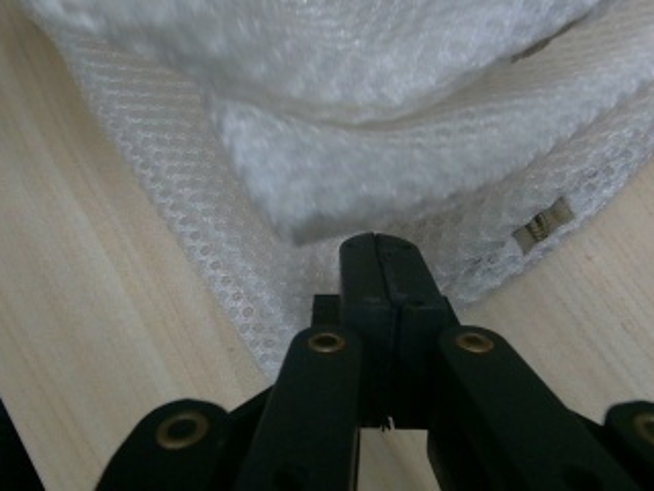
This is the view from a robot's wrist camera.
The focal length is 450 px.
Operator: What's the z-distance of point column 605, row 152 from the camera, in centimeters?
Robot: That's 11.0 centimeters.
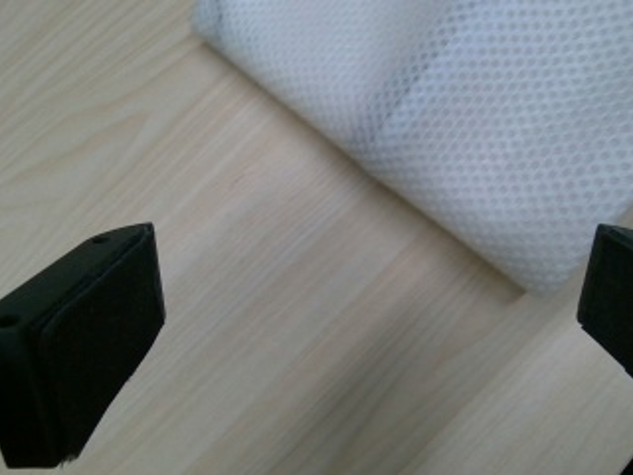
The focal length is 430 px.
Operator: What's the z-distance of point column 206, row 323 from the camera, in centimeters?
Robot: That's 17.4 centimeters.
